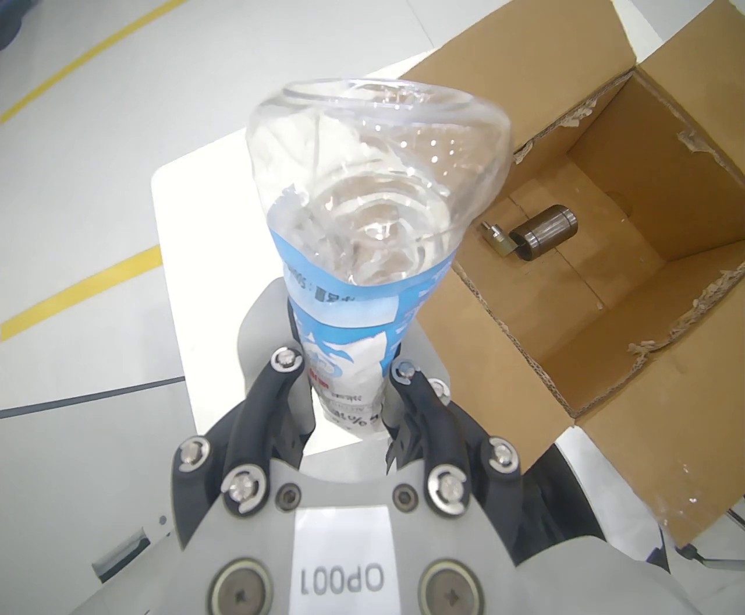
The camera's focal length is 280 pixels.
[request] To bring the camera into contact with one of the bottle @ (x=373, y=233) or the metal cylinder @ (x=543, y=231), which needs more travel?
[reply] the metal cylinder
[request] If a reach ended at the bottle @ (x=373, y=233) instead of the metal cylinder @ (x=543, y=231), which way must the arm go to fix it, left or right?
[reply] right
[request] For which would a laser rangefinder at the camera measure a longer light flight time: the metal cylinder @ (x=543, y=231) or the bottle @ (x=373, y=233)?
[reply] the metal cylinder
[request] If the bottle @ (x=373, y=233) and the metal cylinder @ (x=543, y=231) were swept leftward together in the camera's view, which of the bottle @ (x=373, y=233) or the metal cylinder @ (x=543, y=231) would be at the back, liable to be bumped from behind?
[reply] the metal cylinder
